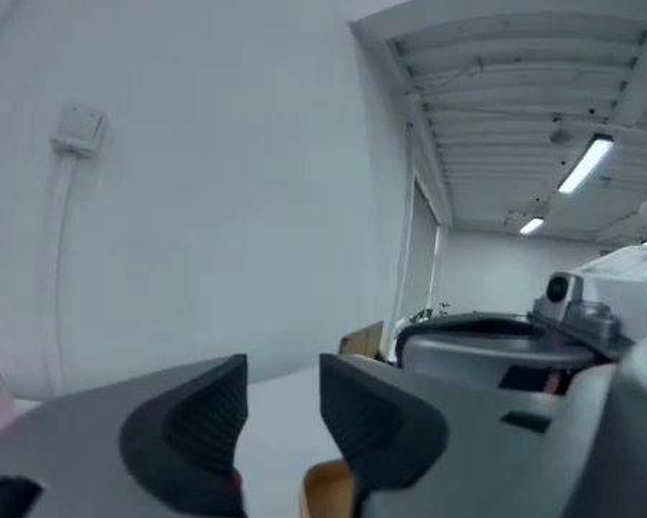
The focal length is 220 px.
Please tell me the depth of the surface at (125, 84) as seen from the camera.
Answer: 23.8cm
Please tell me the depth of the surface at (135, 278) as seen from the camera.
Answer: 33.2cm
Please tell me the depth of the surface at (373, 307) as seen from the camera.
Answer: 137.9cm
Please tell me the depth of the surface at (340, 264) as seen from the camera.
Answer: 97.0cm
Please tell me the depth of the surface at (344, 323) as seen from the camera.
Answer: 107.1cm
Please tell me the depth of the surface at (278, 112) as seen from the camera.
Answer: 57.8cm
